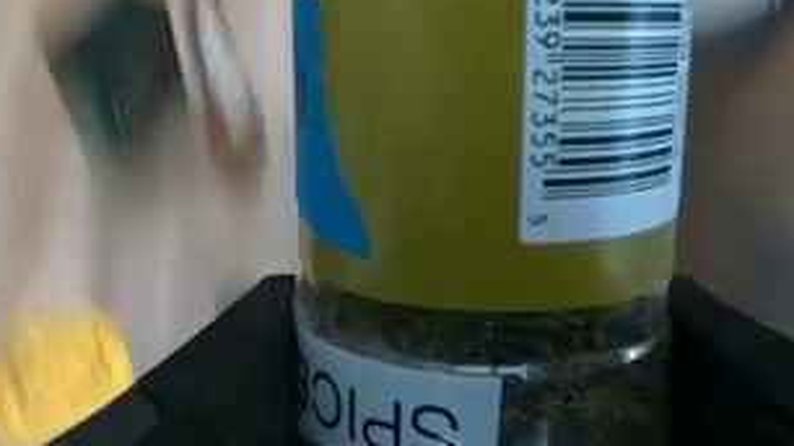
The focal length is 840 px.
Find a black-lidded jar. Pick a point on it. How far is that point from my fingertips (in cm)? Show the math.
Where the fingertips would meet: at (480, 313), depth ~ 10.9 cm
Black-lidded jar: at (491, 37), depth ~ 7.1 cm
Forward = object depth - fingertip depth = 7.1 - 10.9 = -3.8 cm
Right of the fingertips ~ -0.3 cm
Down from the fingertips ~ -3.0 cm
Straight-line distance = sqrt(forward**2 + right**2 + down**2) = sqrt((-3.8)**2 + (-0.3)**2 + (-3.0)**2) = 4.9 cm
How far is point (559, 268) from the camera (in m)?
0.076
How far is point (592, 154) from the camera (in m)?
0.075
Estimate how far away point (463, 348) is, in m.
0.077
